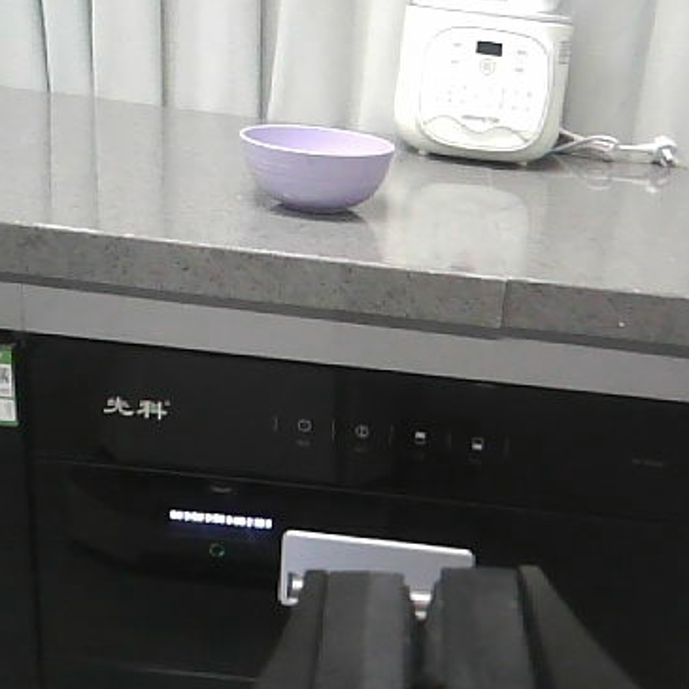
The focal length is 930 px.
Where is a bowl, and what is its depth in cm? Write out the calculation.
Position in the image: (318, 168)
Endpoints: (247, 164), (383, 174)
Apparent size = √((383 - 247)² + (174 - 164)²) = 136 px
Physical size ≈ 11.4 cm
Depth = focal length × physical size / apparent size = 930 × 11.4 / 136 = 78.0 cm
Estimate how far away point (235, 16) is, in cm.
124.3
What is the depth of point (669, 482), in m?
0.782
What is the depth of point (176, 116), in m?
1.227
